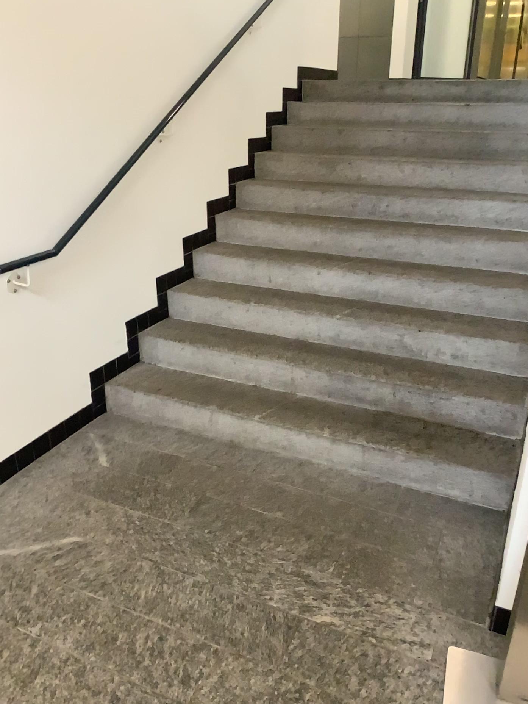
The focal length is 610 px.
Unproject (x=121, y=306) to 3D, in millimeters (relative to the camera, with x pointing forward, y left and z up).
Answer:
(3096, 729, 233)

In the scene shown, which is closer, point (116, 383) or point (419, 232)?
point (116, 383)

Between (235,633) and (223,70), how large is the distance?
313 cm

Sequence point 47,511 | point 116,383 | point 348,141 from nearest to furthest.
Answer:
point 47,511, point 116,383, point 348,141

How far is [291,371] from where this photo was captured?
9.58 ft

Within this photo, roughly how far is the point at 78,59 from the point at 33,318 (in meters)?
1.09

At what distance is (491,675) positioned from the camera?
5.51ft

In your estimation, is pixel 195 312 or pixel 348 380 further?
pixel 195 312

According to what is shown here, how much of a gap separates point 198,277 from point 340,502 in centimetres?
169

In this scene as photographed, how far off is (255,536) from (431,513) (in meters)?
0.68

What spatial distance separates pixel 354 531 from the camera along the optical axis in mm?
2244

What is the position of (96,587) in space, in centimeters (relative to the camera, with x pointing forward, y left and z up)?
(197, 54, -76)

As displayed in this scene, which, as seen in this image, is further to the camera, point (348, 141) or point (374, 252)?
point (348, 141)

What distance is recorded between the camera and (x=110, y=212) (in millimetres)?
2839

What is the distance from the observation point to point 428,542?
218 centimetres

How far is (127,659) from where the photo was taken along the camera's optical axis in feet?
5.68

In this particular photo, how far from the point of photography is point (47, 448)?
270cm

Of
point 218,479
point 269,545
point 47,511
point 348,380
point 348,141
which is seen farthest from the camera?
point 348,141

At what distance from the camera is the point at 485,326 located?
9.56 feet

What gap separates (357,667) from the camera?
5.62ft

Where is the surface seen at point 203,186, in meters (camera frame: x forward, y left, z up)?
(3.68, 0.37, 1.00)

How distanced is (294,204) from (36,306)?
1883mm

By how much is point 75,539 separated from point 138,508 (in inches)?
10.4
